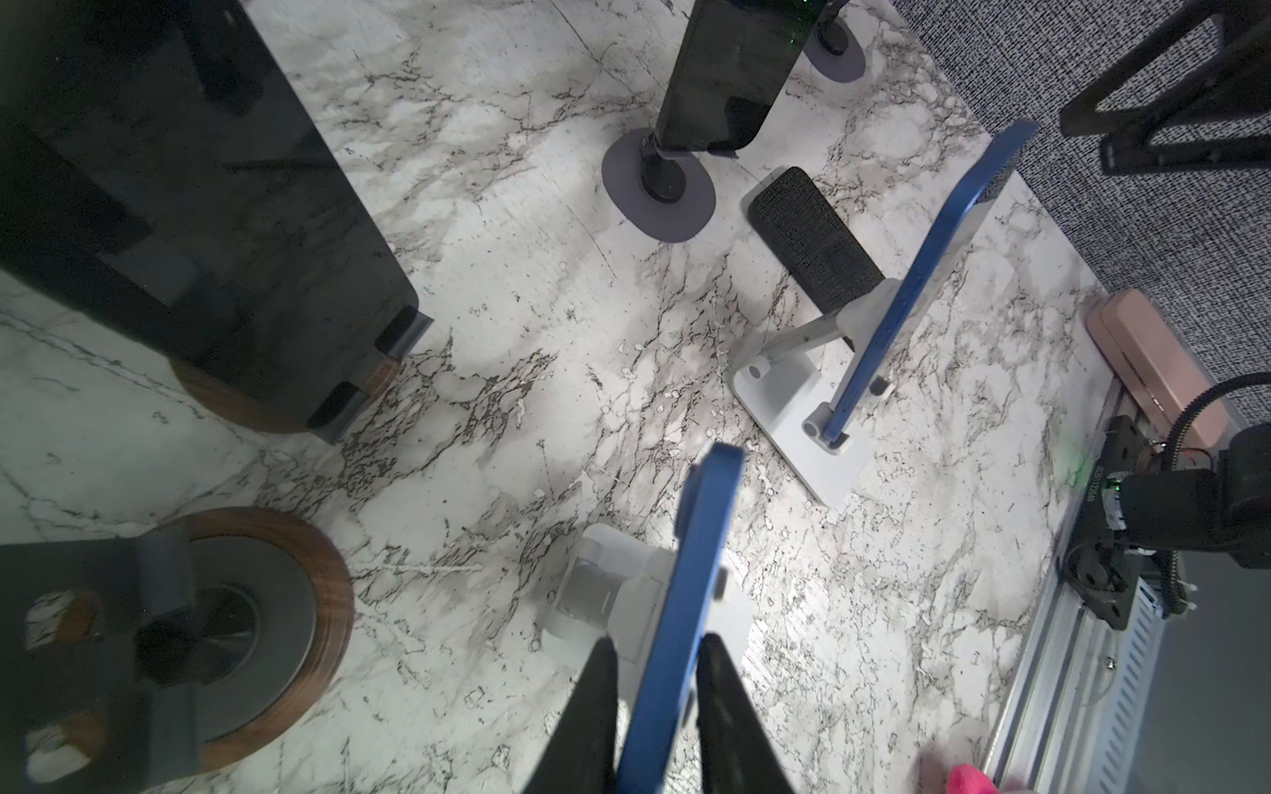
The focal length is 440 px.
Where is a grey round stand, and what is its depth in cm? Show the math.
Position in the image: (664, 219)
Edges: (615, 142), (701, 228)
Span in the image = sqrt((701 - 615)^2 + (228 - 142)^2) = 122 px
Physical span ≈ 8.3 cm
Depth = focal length * physical span / span in the image = 440 * 8.3 / 122 = 29.9 cm
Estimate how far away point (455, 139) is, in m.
0.27
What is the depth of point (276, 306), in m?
0.15
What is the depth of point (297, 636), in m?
0.18
